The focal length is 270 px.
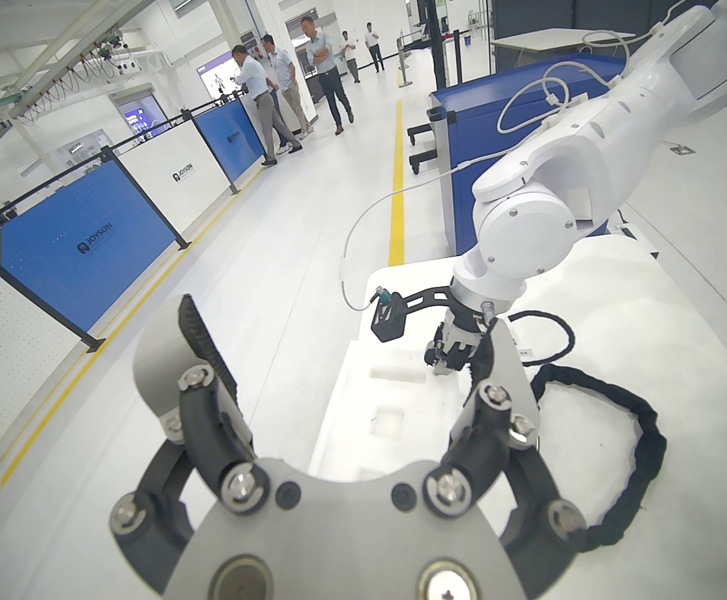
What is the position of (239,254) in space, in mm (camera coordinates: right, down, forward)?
(-1033, -476, 2575)

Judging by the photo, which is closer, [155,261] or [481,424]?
[481,424]

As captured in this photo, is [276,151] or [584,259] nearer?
[584,259]

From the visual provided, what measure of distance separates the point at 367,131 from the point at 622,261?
14.320ft

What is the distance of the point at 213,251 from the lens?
2853 mm

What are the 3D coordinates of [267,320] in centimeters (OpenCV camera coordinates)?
(-51.7, 9.8, 174.4)

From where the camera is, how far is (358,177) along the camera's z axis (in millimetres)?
2911

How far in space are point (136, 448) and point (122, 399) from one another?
19.46 inches

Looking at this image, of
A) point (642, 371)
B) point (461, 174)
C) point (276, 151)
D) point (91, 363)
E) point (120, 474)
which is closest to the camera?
point (642, 371)

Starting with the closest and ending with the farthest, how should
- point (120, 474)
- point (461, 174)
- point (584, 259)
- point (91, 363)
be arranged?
1. point (584, 259)
2. point (461, 174)
3. point (120, 474)
4. point (91, 363)

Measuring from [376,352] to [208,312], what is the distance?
6.207ft

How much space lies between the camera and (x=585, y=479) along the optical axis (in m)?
0.316

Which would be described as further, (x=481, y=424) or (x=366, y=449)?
(x=366, y=449)

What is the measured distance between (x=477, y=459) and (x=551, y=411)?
1.406 ft

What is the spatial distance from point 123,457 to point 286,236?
1.937 metres

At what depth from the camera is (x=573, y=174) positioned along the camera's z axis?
0.213 meters

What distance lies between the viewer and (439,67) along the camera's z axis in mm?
2122

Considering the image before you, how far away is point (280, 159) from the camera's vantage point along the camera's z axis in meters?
4.639

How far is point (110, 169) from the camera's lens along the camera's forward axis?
253.7cm

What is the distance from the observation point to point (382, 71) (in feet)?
18.663

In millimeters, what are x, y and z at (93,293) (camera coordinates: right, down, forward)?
(-2477, -112, 2526)

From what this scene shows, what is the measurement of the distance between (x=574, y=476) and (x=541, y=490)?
1.265 ft

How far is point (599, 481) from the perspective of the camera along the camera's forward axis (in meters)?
0.309
